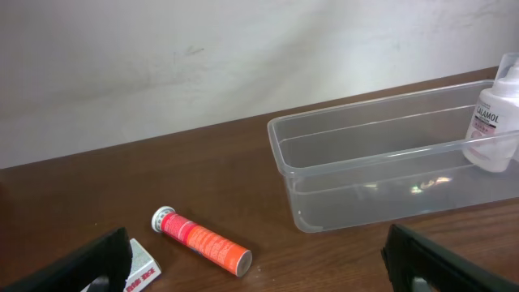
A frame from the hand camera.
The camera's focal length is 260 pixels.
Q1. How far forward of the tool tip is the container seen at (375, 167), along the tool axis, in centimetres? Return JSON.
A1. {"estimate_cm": 14.9}

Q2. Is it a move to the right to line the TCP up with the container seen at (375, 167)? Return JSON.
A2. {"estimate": true}

